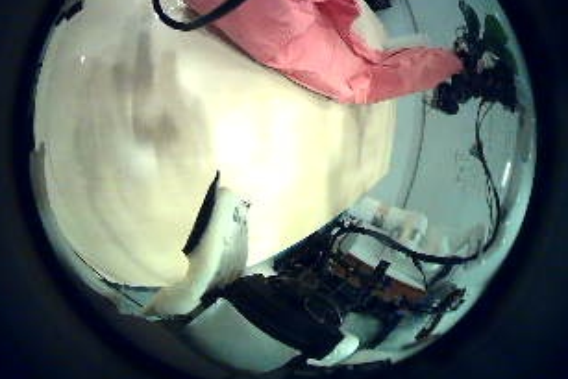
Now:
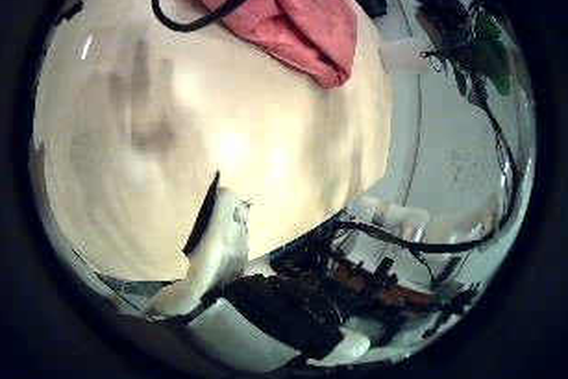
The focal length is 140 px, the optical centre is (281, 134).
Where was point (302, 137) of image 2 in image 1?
[304, 146]
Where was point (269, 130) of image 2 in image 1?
[270, 141]
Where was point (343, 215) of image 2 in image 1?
[344, 216]
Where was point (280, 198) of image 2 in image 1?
[281, 207]
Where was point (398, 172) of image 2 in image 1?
[400, 171]
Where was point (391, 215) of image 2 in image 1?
[391, 216]
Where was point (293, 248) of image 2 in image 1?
[293, 249]
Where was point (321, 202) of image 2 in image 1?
[322, 207]
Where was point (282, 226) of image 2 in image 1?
[283, 232]
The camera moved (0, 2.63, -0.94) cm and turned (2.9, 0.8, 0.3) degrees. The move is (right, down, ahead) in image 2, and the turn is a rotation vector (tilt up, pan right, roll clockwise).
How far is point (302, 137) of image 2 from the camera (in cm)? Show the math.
In image 1: (304, 146)
Lens distortion: small
Corrected for the turn = (304, 146) rotated by (-2.9, -0.8, -0.3) degrees = (302, 153)
Shift in y = 153 − 137 = 16 px
Pixels from centre = 153 − 134 = 19 px
Depth = (focal length × move down − pixels from centre × move ahead) / shift = (140 × 2.63 − 19 × (-0.94)) / 16 = (368.2 − (-17.86)) / 16 = 386.06 / 16 = 24.1 cm
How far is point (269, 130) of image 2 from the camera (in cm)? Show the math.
In image 1: (270, 141)
Lens distortion: small
Corrected for the turn = (270, 141) rotated by (-2.9, -0.8, -0.3) degrees = (268, 148)
Shift in y = 148 − 130 = 18 px
Pixels from centre = 148 − 134 = 14 px
Depth = (focal length × move down − pixels from centre × move ahead) / shift = (140 × 2.63 − 14 × (-0.94)) / 18 = (368.2 − (-13.16)) / 18 = 381.36 / 18 = 21.2 cm
